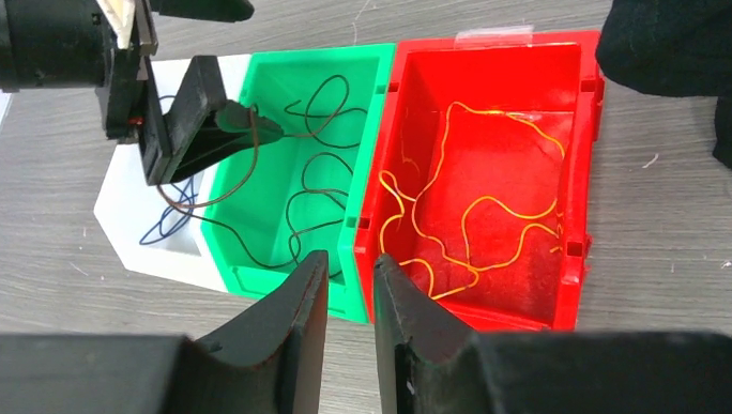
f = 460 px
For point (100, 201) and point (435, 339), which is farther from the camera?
Point (100, 201)

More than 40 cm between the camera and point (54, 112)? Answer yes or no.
Yes

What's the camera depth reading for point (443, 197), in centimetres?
33.7 cm

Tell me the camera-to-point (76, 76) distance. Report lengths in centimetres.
19.8 cm

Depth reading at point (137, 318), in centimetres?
42.8 cm

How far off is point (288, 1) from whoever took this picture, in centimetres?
47.2 cm

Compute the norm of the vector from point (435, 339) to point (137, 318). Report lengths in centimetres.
42.4 cm

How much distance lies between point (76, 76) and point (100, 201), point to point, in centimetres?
21.0 cm

